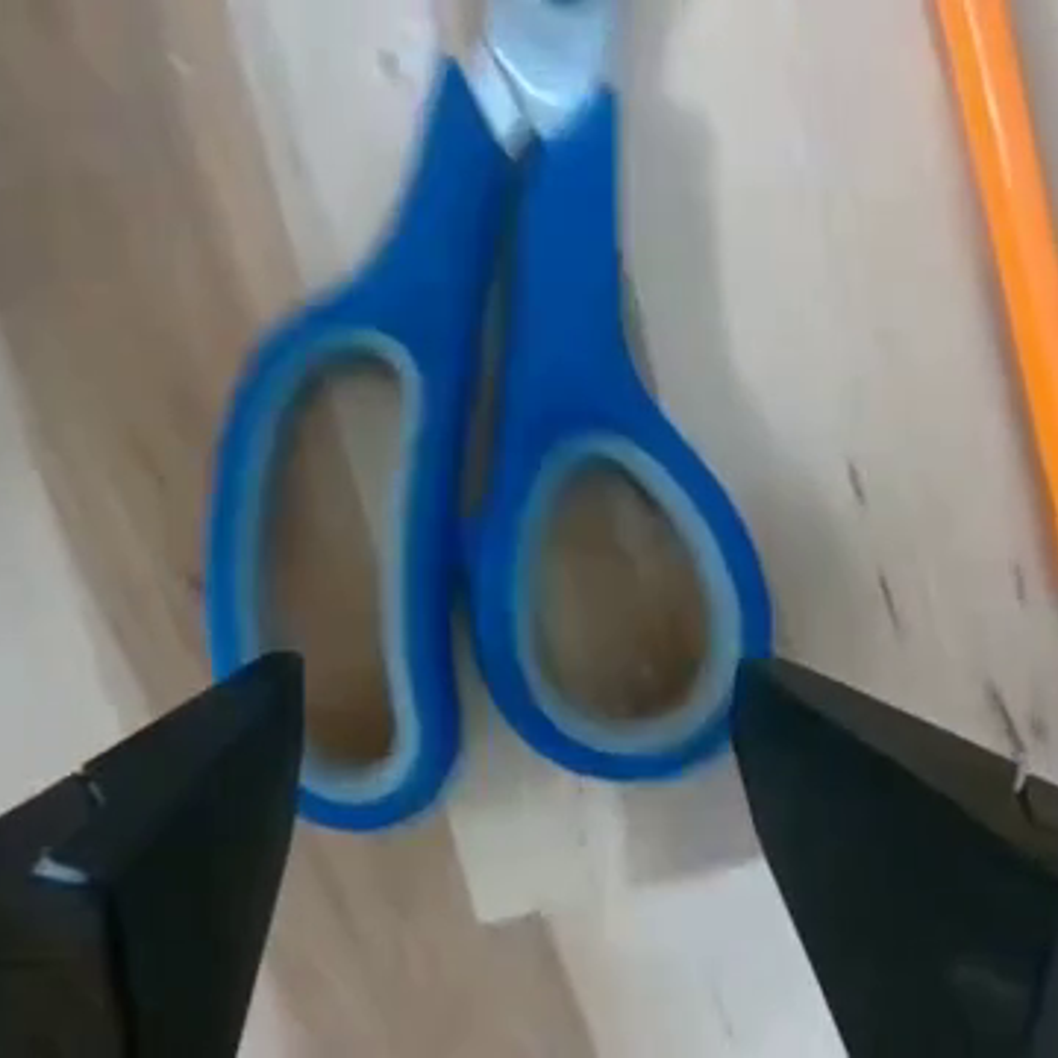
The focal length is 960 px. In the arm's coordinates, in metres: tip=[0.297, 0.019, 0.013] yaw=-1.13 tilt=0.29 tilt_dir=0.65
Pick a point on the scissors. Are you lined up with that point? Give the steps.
Scissors: pixel (477, 530)
Spot straight below the gripper: (537, 668)
Offset right in the image ≈ -0.008 m
Offset up in the image ≈ 0.019 m
Image right, in the arm's axes = (cos(yaw), sin(yaw)) = (cos(-1.13), sin(-1.13)) = (0.427, -0.904)
Image up, in the arm's axes = (-sin(yaw), cos(yaw)) = (0.904, 0.427)
Move = offset right × image right + offset up × image up = -0.008 × (0.427, -0.904) + 0.019 × (0.904, 0.427) = (0.014, 0.015) m
Goal = tip + move = (0.297, 0.019) + (0.014, 0.015) = (0.311, 0.034) m
Distance to move = √(0.014² + 0.015²) = 0.021 m
Lined up (within 0.02 m)? 0.021 ≥ 0.02, so no
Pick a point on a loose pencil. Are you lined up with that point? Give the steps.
Loose pencil: pixel (1035, 336)
Spot straight below the gripper: (537, 668)
Offset right in the image ≈ 0.065 m
Offset up in the image ≈ 0.044 m
Image right, in the arm's axes = (cos(yaw), sin(yaw)) = (cos(-1.13), sin(-1.13)) = (0.427, -0.904)
Image up, in the arm's axes = (-sin(yaw), cos(yaw)) = (0.904, 0.427)
Move = offset right × image right + offset up × image up = 0.065 × (0.427, -0.904) + 0.044 × (0.904, 0.427) = (0.068, -0.040) m
Goal = tip + move = (0.297, 0.019) + (0.068, -0.040) = (0.365, -0.021) m
Distance to move = √(0.068² + (-0.040)²) = 0.079 m
Lined up (within 0.02 m)? 0.079 ≥ 0.02, so no
